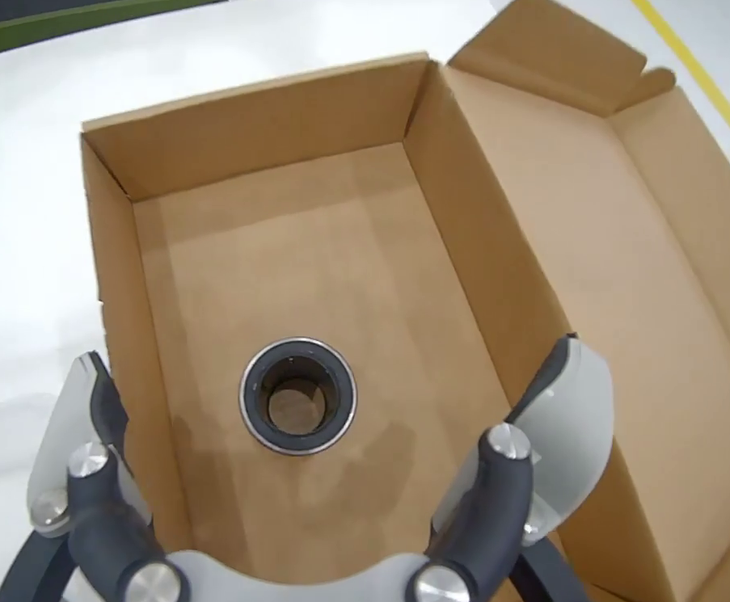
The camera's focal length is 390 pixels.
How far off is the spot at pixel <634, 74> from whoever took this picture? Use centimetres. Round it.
31 cm
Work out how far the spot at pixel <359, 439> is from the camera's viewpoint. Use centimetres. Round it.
22 cm
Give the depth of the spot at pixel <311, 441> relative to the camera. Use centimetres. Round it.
15 cm
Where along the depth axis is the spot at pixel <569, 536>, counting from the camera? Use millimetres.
214 mm
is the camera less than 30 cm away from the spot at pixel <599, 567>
yep
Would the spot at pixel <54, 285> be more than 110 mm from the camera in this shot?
yep
